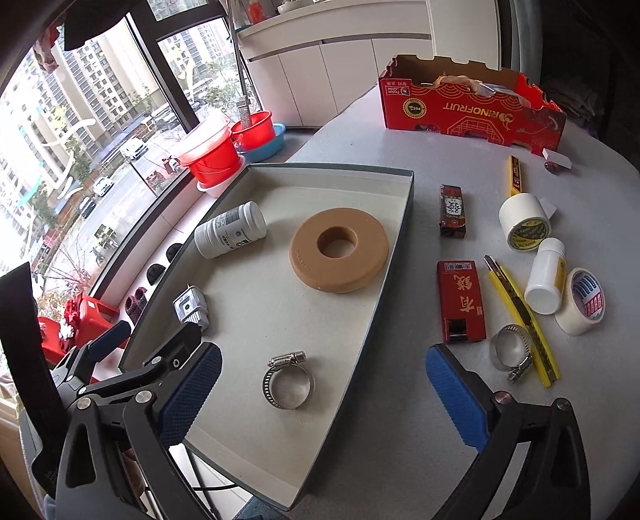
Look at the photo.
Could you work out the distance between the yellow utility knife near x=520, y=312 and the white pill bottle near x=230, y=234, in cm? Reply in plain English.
The distance is about 26.1 cm.

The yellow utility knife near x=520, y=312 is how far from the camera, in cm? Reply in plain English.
Roughly 14.4 cm.

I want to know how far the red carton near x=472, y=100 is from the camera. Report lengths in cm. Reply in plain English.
22.5 cm, roughly.

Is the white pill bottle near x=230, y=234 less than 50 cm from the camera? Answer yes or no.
yes

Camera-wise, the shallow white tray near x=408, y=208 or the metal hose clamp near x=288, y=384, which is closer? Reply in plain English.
The nearer one is the metal hose clamp.

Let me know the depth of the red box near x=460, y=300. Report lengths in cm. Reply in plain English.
Roughly 16.2 cm.

